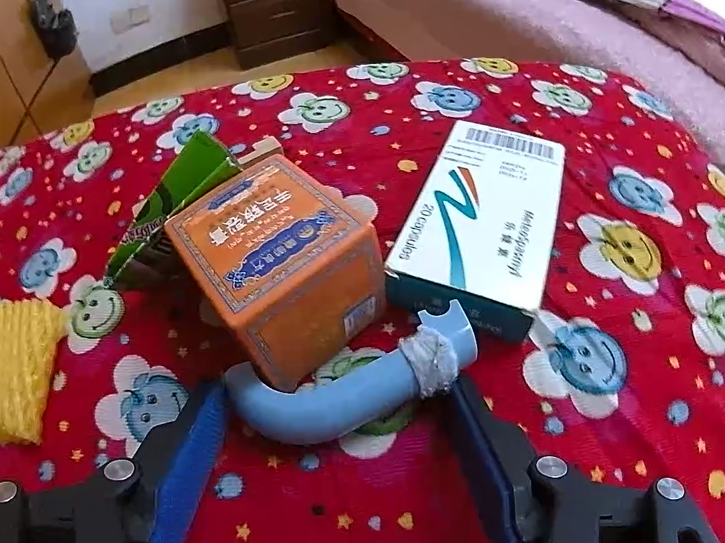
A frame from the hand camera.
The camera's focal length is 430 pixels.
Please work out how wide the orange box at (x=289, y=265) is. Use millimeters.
43 mm wide.

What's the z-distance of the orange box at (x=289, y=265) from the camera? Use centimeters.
The depth is 10 cm.

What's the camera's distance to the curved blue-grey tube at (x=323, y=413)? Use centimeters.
The depth is 11 cm.

